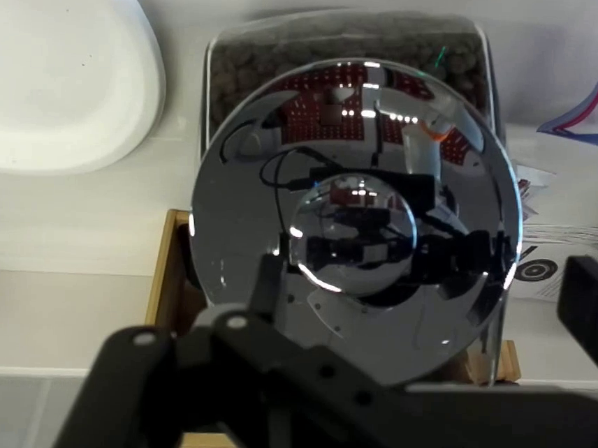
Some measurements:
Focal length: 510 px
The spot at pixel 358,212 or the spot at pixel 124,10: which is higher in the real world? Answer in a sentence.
The spot at pixel 358,212 is higher.
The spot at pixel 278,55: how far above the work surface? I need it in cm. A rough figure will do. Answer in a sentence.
Its height is 7 cm.
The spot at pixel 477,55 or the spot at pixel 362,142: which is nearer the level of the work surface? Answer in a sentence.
The spot at pixel 477,55 is lower.
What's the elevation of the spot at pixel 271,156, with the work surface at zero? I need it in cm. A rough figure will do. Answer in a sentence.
Its height is 13 cm.
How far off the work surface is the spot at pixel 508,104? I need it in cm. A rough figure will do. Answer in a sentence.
It's 0 cm up.
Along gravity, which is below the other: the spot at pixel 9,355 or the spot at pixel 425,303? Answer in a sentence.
It's the spot at pixel 9,355.
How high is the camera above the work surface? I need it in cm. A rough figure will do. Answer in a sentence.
It's 27 cm up.
